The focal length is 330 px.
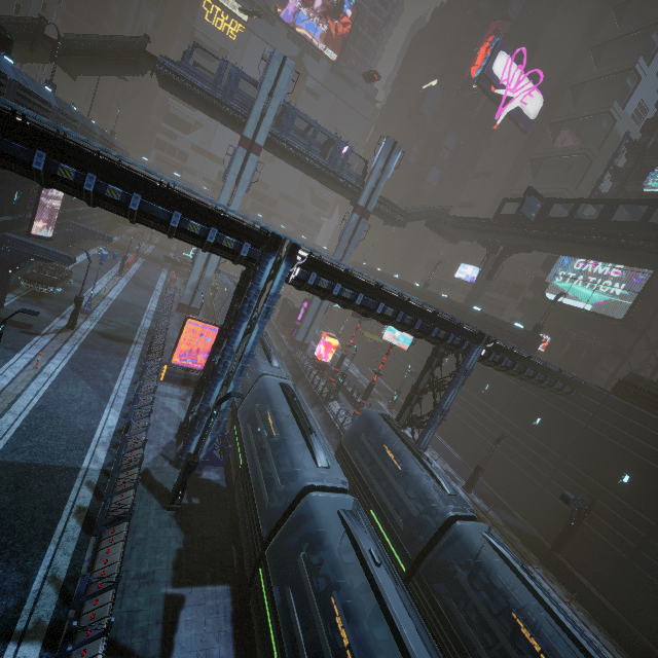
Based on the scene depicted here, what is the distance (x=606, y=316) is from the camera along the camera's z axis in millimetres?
35094

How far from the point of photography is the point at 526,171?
5525cm

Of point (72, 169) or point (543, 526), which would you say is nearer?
point (72, 169)

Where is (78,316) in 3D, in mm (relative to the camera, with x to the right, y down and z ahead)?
(-19214, -986, 25250)

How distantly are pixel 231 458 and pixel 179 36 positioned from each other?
105 m

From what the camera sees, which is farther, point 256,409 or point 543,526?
point 543,526

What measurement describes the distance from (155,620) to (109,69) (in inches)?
1626

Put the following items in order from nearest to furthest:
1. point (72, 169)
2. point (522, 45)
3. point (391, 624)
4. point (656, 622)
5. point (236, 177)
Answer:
point (391, 624) < point (72, 169) < point (656, 622) < point (236, 177) < point (522, 45)

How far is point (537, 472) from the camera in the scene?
26891 millimetres

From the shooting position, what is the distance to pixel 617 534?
21844 mm

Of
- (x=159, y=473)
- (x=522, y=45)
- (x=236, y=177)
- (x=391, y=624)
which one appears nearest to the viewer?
(x=391, y=624)

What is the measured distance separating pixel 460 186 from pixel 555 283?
41658 millimetres

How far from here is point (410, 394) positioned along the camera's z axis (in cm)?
2325

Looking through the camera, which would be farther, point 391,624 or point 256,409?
point 256,409

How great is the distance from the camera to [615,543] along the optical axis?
71.5ft

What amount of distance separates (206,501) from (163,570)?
3.45 m

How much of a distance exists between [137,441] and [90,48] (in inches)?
1291

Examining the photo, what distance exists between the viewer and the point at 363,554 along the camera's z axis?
29.7ft

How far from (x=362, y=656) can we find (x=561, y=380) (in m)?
24.2

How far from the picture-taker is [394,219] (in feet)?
140

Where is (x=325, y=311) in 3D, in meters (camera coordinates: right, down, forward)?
(-0.46, -2.31, 42.16)

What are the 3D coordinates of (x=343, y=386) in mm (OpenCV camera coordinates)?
(1604, 6141, 35406)

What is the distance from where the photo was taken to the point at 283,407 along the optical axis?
59.1 ft
